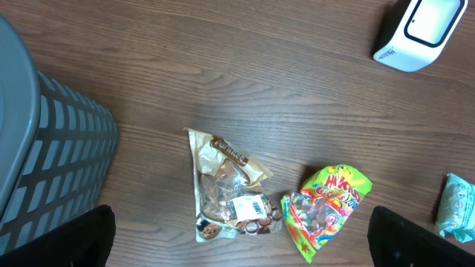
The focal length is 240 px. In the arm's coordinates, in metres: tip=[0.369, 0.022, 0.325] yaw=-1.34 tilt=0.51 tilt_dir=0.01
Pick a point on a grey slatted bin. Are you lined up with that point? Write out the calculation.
Grey slatted bin: pixel (58, 128)
Going straight down, the gripper lands at: (215, 161)
Error right in the picture ≈ -0.143 m
Error up in the picture ≈ 0.042 m
Picture right, in the arm's axes = (cos(yaw), sin(yaw)) = (cos(-1.34), sin(-1.34)) = (0.229, -0.973)
Picture up, in the arm's axes = (-sin(yaw), cos(yaw)) = (0.973, 0.229)
Move = error right × picture right + error up × picture up = -0.143 × (0.229, -0.973) + 0.042 × (0.973, 0.229) = (0.008, 0.149) m
New position = tip + move = (0.369, 0.022) + (0.008, 0.149) = (0.377, 0.171) m
Length of the move = √(0.008² + 0.149²) = 0.149 m
Lined up (within 0.02 m)? 0.149 ≥ 0.02, so no
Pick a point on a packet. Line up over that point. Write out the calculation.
Packet: pixel (317, 210)
Going straight down, the gripper lands at: (215, 161)
Error right in the picture ≈ 0.168 m
Error up in the picture ≈ -0.080 m
Picture right, in the arm's axes = (cos(yaw), sin(yaw)) = (cos(-1.34), sin(-1.34)) = (0.229, -0.973)
Picture up, in the arm's axes = (-sin(yaw), cos(yaw)) = (0.973, 0.229)
Move = error right × picture right + error up × picture up = 0.168 × (0.229, -0.973) + (-0.080) × (0.973, 0.229) = (-0.039, -0.182) m
New position = tip + move = (0.369, 0.022) + (-0.039, -0.182) = (0.330, -0.160) m
Length of the move = √((-0.039)² + (-0.182)²) = 0.186 m
Lined up before the move (within 0.02 m)? 0.186 ≥ 0.02, so no
